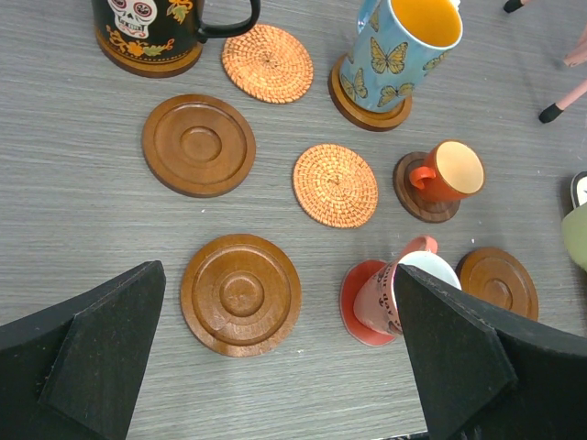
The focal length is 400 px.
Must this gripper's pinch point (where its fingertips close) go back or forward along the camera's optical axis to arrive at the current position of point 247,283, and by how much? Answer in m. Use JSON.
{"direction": "forward", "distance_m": 0.209}

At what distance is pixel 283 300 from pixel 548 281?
344 millimetres

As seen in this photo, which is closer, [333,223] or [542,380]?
[542,380]

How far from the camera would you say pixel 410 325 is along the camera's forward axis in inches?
5.13

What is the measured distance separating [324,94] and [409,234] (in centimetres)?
19.0

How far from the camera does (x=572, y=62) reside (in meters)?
0.62

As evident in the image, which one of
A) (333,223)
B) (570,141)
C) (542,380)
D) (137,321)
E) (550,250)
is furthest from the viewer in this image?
(570,141)

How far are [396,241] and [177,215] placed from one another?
23.3 centimetres

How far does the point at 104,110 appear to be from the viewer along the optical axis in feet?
1.23

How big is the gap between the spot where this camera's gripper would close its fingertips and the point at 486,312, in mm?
76

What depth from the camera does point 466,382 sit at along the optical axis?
0.09 meters

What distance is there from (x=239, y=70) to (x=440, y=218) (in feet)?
0.92

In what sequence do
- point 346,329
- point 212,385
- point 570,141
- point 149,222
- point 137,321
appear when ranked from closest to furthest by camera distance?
point 137,321
point 212,385
point 149,222
point 346,329
point 570,141

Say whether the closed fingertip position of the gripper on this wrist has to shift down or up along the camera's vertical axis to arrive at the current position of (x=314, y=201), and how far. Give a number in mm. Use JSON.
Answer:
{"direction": "up", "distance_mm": 38}

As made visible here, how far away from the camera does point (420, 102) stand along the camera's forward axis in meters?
0.52

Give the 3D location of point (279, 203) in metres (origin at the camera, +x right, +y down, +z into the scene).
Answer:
(-0.015, -0.017, 0.403)

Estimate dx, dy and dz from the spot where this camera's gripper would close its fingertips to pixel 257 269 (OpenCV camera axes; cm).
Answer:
(-2.7, 2.6, 21.5)

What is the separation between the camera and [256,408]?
33.4 centimetres

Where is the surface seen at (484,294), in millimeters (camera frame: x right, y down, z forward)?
(212, 83, 441)

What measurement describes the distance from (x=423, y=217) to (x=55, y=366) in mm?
419

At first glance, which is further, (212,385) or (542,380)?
(212,385)

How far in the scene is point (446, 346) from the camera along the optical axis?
10.2 cm

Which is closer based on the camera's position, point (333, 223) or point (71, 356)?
point (71, 356)

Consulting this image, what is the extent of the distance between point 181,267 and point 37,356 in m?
0.28

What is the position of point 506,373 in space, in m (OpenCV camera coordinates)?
(0.040, 0.029, 0.074)

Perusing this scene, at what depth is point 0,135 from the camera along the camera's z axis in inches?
13.23

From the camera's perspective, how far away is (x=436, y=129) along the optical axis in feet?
1.67
